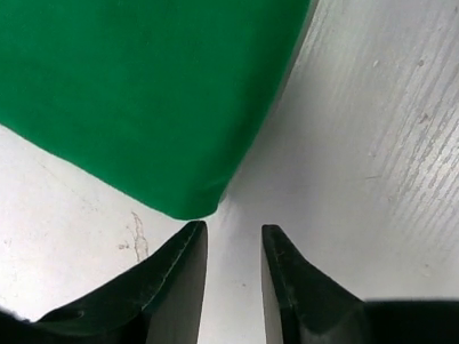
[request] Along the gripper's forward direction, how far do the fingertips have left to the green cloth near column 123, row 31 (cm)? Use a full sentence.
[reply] The forward offset of the green cloth near column 123, row 31 from the gripper's fingertips along the approach axis is 5cm.
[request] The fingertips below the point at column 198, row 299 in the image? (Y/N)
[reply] N.
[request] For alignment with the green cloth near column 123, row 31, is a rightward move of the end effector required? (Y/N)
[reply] N.
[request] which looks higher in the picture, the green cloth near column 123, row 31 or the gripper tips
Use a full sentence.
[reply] In the picture, the green cloth near column 123, row 31 appears higher than the gripper tips.
